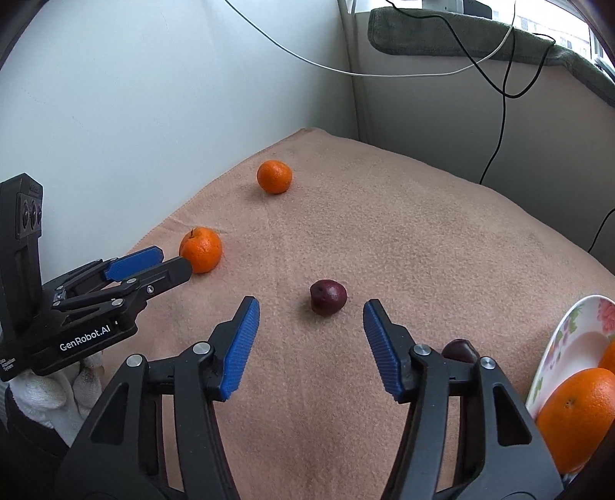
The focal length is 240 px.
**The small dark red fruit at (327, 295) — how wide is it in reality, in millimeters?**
Maybe 23 millimeters.

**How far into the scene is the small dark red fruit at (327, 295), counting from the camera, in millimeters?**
Approximately 145 millimeters.

